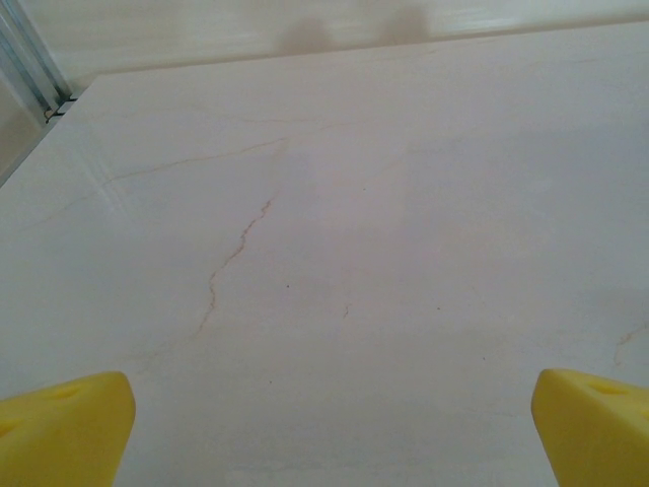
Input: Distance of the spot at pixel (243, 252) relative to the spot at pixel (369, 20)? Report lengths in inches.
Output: 11.7 in.
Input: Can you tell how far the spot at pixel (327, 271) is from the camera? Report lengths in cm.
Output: 20.7 cm.
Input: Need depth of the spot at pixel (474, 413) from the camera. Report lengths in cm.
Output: 15.2 cm.
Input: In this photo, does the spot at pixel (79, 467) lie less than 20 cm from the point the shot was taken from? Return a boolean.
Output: True
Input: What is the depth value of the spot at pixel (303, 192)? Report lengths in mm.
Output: 253 mm.
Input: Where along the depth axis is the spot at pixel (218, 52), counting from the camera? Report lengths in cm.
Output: 41.4 cm.
